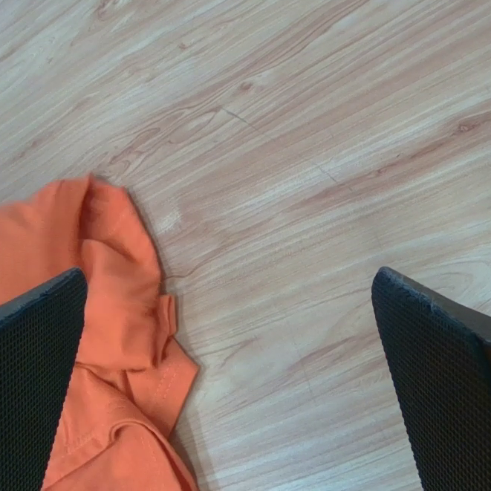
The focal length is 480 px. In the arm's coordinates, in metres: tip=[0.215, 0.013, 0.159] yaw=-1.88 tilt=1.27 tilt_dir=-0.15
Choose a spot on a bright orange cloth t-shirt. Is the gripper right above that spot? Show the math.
Bright orange cloth t-shirt: at (20, 237)
Where the gripper would land: (350, 332)
Offset right in the image ≈ -0.249 m
Offset up in the image ≈ 0.084 m
Image right, in the arm's axes = (cos(yaw), sin(yaw)) = (cos(-1.88), sin(-1.88)) = (-0.304, -0.953)
Image up, in the arm's axes = (-sin(yaw), cos(yaw)) = (0.953, -0.304)
Move = offset right × image right + offset up × image up = -0.249 × (-0.304, -0.953) + 0.084 × (0.953, -0.304) = (0.156, 0.212) m
Goal = tip + move = (0.215, 0.013) + (0.156, 0.212) = (0.371, 0.225) m
Distance to move = √(0.156² + 0.212²) = 0.263 m
Lined up (within 0.02 m)? 0.263 ≥ 0.02, so no
